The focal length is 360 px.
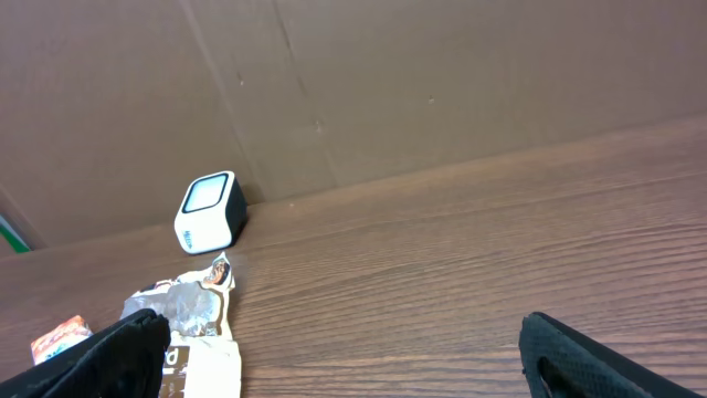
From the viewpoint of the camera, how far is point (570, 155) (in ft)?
1.70

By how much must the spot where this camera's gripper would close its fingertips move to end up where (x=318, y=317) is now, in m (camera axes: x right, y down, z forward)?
(-0.032, 0.089, 0.275)

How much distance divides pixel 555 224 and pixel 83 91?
787mm

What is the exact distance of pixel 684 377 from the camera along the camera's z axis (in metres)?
0.23

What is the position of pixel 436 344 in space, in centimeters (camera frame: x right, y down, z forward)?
(7.3, 12.4, 30.1)

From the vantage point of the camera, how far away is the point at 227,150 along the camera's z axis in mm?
660

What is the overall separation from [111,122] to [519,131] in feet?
2.38

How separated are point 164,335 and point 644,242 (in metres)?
0.40

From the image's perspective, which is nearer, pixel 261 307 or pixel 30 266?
pixel 261 307

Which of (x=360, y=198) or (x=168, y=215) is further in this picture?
(x=168, y=215)

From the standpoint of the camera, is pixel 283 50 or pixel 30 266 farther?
pixel 30 266

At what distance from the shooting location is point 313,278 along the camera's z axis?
433 mm

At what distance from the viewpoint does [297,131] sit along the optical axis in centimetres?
61.9

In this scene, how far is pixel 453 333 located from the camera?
0.30 metres

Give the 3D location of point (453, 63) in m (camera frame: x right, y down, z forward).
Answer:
(0.154, -0.199, 0.531)

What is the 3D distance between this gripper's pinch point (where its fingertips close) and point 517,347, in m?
0.24

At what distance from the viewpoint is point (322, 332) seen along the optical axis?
1.146ft

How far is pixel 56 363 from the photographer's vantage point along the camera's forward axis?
64 mm

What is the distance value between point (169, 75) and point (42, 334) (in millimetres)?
430

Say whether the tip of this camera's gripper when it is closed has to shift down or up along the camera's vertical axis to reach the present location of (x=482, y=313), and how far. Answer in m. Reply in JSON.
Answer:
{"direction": "down", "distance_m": 0.068}

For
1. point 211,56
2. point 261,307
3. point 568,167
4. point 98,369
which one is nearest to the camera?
point 98,369

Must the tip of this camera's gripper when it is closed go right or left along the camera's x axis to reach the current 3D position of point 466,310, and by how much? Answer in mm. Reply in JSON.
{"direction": "right", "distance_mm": 106}

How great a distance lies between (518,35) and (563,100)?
12.1 cm

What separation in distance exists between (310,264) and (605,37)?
50.5 cm

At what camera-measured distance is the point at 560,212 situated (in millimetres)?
409

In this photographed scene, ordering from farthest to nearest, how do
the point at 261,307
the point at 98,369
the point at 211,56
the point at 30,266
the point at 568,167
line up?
the point at 30,266, the point at 211,56, the point at 568,167, the point at 261,307, the point at 98,369

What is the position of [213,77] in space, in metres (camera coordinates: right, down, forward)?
(-0.227, -0.199, 0.595)
